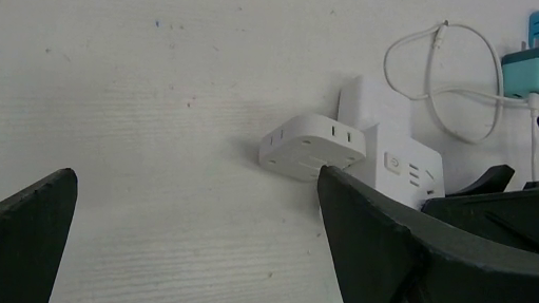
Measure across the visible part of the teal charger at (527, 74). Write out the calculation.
Physical size ≈ 4.5 cm
Opposite edges: (525, 49), (529, 93)
Size in pixels = √((529 - 525)² + (93 - 49)²) = 44 px
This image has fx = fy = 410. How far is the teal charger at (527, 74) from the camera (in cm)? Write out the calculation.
Distance from the camera = focal length × physical size / size in pixels = 410 × 4.5 / 44 = 41.9 cm
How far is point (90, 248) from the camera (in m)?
0.260
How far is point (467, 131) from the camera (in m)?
0.401
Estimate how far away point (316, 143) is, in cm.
25.9
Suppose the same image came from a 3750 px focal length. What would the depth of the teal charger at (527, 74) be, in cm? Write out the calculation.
Distance from the camera = focal length × physical size / size in pixels = 3750 × 4.5 / 44 = 383.5 cm
